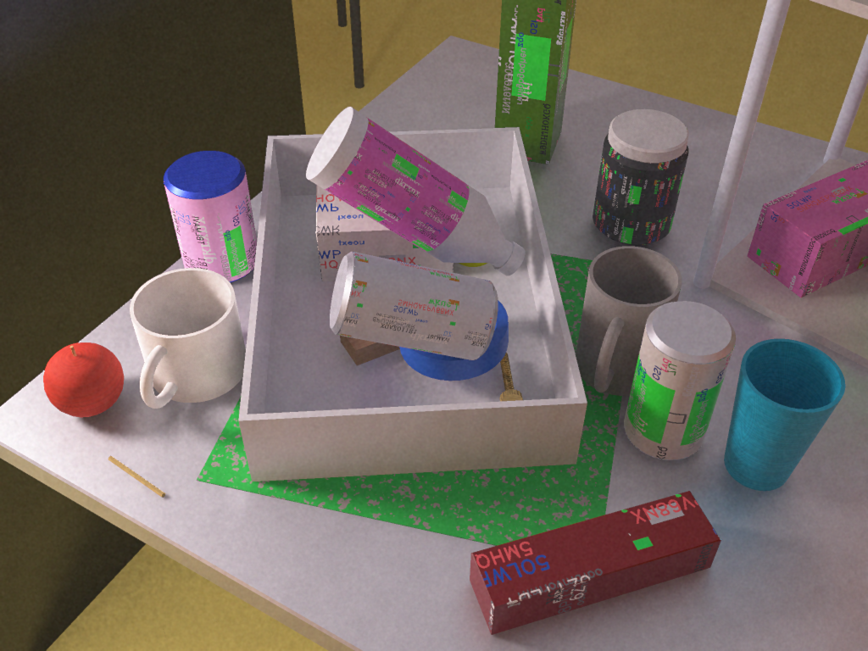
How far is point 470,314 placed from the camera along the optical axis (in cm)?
71.9

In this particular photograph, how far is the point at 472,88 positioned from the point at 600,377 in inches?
21.82

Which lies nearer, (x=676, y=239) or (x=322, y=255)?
(x=322, y=255)

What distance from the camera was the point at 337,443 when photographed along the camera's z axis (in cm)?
71.4

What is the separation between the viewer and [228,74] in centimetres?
133.4

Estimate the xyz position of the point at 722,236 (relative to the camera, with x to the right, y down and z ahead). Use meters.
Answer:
(0.267, -0.083, 0.864)

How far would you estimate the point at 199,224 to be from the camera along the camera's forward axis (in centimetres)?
85.2

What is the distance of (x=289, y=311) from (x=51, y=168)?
0.436 m

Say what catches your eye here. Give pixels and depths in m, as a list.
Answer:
- bottle [409, 194]: 0.771 m
- cup [772, 425]: 0.674 m

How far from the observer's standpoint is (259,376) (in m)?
0.770

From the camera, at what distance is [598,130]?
1.108 m

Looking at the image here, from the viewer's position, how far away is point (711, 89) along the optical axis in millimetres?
2666

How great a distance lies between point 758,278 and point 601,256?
217 millimetres

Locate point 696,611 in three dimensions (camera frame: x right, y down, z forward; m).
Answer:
(0.186, 0.203, 0.662)

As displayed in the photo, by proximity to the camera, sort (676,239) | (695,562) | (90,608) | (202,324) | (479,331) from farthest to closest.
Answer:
(90,608) > (676,239) > (202,324) > (479,331) > (695,562)

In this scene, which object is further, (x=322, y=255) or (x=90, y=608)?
(x=90, y=608)

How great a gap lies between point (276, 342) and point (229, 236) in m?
0.112

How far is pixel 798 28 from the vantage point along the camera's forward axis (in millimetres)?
2933
